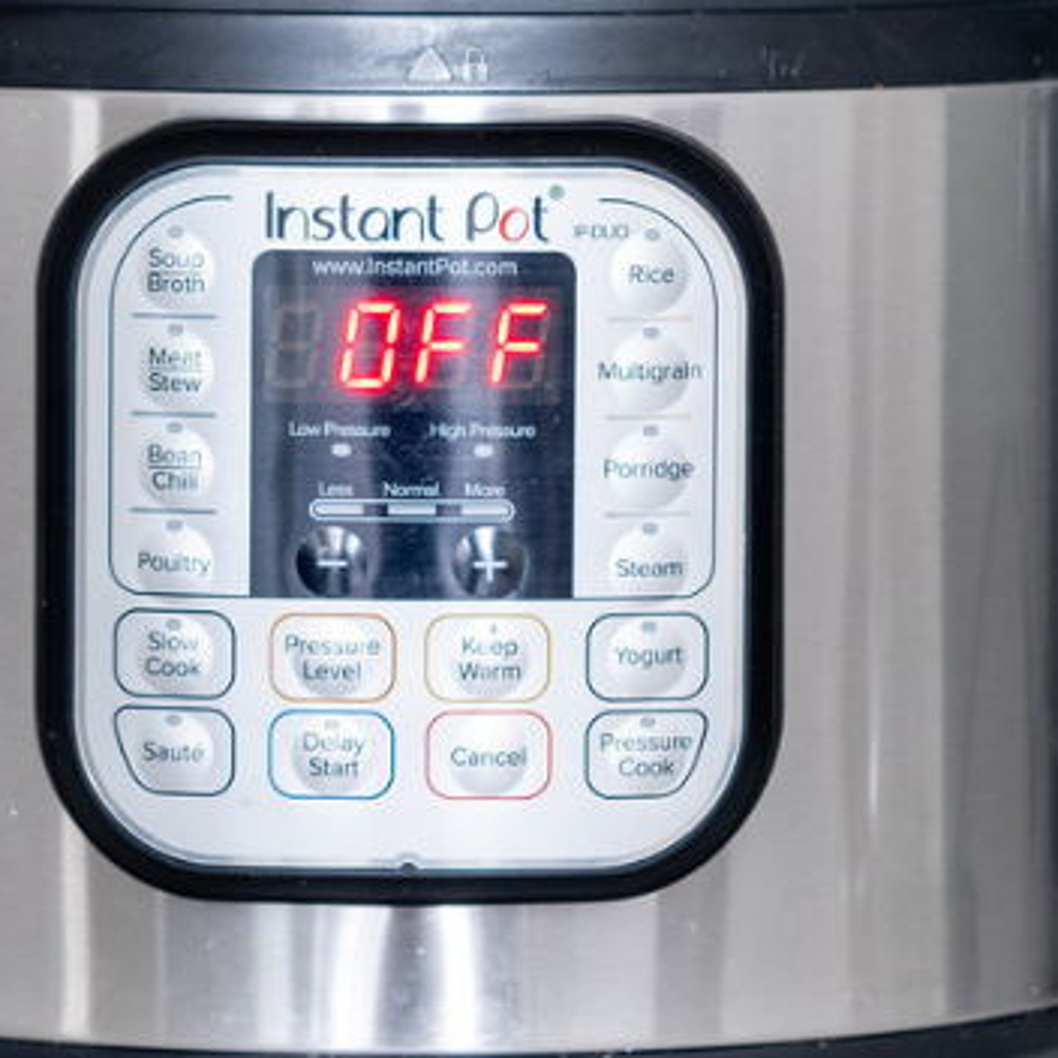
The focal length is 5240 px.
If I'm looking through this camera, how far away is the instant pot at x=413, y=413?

About 88.5 centimetres from the camera.

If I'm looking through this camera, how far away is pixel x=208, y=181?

About 88.4 centimetres from the camera.

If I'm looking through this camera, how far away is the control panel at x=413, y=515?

About 88.6 centimetres from the camera.

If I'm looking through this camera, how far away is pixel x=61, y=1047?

About 89.8 centimetres from the camera.

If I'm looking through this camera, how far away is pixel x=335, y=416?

About 88.6 centimetres from the camera.

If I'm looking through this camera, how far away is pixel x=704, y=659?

About 89.5 centimetres from the camera.

